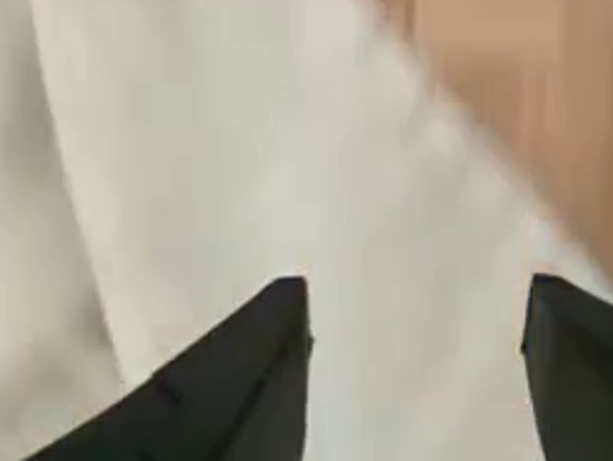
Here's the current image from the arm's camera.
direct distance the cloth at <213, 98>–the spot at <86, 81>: 1.6 inches
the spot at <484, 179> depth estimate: 9.3 inches
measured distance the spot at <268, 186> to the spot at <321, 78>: 1.4 inches
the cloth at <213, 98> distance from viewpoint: 9.6 inches
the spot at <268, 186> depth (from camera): 9.5 inches
